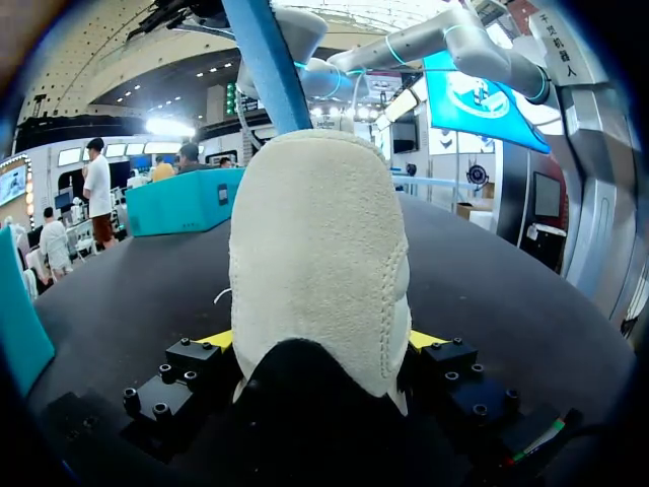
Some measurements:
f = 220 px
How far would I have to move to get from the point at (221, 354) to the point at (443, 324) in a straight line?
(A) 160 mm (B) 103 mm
(A)

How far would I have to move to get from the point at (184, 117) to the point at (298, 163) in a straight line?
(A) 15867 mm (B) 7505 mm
(B)

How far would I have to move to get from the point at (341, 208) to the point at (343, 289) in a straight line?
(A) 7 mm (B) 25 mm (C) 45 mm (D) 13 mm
(B)

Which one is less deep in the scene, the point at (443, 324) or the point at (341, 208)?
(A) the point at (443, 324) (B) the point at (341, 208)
(B)

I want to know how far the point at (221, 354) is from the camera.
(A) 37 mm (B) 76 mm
(B)

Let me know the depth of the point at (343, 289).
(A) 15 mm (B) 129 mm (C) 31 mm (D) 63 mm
(D)

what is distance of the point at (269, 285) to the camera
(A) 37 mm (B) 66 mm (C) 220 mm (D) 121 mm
(B)

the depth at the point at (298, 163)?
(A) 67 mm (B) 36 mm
(A)

